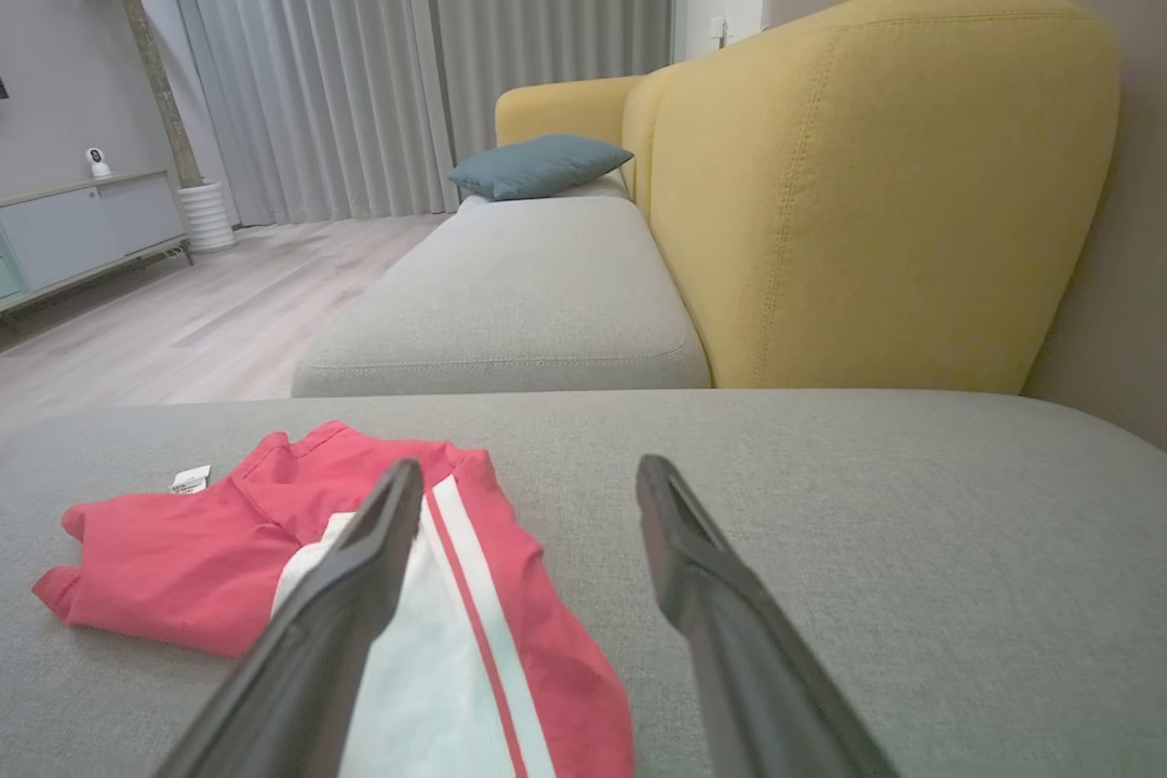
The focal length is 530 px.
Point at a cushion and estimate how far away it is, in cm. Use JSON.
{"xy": [527, 304], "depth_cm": 74.4}
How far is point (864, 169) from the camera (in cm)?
46.3
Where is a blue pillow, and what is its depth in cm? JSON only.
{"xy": [533, 169], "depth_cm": 161.9}
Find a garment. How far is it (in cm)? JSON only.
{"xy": [490, 695], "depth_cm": 18.6}
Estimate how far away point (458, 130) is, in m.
3.47
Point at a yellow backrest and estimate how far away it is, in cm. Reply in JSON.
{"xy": [879, 155], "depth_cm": 45.5}
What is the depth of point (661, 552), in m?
0.09
